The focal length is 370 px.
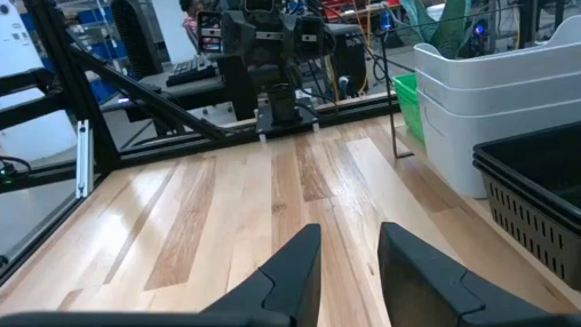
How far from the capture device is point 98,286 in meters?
0.370

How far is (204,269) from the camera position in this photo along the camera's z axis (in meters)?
0.365

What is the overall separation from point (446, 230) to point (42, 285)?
0.412 metres

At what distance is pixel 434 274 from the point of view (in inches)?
2.74

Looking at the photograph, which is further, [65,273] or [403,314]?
[65,273]

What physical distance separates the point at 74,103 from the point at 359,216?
0.578 metres

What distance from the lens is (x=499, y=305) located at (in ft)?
0.188

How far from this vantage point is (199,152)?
705mm

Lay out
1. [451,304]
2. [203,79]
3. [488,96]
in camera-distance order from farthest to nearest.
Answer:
[203,79] > [488,96] > [451,304]

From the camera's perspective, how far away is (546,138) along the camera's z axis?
0.331 m

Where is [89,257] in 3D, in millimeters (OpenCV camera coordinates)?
(-225, 106, 425)

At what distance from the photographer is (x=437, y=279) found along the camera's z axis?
0.221 ft

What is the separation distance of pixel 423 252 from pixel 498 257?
0.889ft

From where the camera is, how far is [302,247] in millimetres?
87

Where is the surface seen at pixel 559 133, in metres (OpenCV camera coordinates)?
(0.253, -0.029, 0.331)

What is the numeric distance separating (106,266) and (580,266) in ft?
1.404

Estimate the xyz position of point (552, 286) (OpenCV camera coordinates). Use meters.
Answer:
(0.196, 0.092, 0.259)

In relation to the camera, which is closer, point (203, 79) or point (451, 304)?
point (451, 304)

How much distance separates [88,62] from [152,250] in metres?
0.447

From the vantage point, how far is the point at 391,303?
0.088 meters

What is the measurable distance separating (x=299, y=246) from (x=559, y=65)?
35.3cm

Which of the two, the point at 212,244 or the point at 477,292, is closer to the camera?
the point at 477,292

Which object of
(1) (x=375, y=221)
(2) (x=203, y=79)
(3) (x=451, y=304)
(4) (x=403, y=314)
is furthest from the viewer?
(2) (x=203, y=79)
